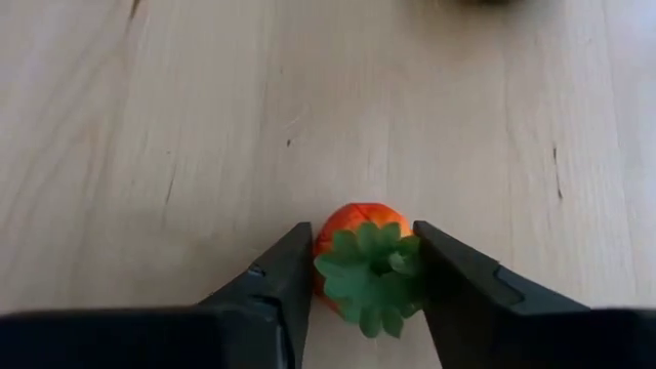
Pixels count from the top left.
From the end effector fingertips to the green leaves at <411, 259> it is 0.026 m.
